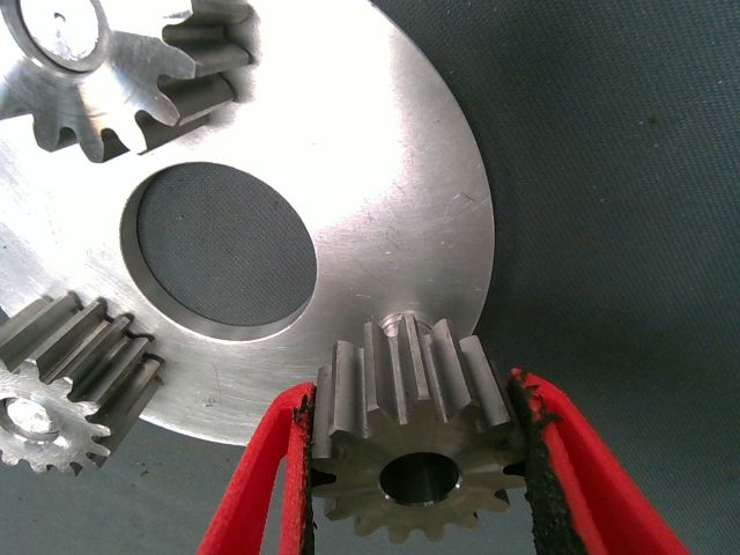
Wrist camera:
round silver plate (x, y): (382, 174)
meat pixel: meat not visible
